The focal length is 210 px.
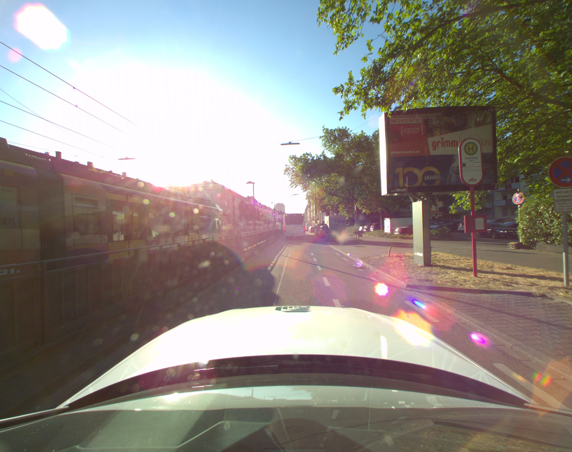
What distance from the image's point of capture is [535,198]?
973 centimetres

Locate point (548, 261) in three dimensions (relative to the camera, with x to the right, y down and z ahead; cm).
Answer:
(910, 128, 755)

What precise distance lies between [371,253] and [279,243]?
10.2m

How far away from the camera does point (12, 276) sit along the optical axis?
220 cm

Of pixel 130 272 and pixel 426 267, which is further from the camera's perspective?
pixel 426 267

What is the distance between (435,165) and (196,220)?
11278 millimetres

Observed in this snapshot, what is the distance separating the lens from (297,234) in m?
24.5

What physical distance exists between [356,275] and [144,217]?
7663 mm

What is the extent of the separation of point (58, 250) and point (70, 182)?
1661 mm

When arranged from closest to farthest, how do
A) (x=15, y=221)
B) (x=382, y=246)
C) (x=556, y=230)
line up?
(x=15, y=221), (x=556, y=230), (x=382, y=246)

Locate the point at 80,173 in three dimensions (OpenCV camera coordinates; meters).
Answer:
(-5.65, -1.36, 5.77)

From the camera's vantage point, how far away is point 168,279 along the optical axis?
4.78 meters

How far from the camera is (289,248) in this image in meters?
15.0

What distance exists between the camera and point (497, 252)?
31.9 ft

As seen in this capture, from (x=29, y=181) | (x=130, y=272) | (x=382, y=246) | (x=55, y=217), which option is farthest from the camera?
(x=382, y=246)

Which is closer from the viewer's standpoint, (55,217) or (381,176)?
(55,217)

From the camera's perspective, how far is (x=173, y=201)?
9767 mm

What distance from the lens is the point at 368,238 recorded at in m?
21.9

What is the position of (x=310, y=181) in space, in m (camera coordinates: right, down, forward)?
(3.20, -6.80, 34.15)

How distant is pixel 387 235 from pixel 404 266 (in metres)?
15.9

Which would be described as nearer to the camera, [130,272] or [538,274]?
[130,272]

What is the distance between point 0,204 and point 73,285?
3174mm

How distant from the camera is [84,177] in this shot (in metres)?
5.86
